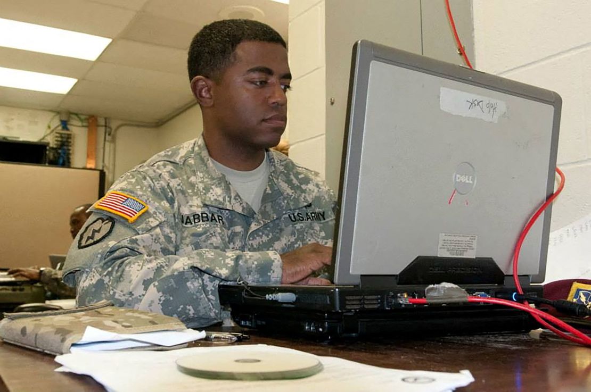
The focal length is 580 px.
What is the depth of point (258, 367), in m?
0.464
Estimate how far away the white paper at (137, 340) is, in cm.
61.6
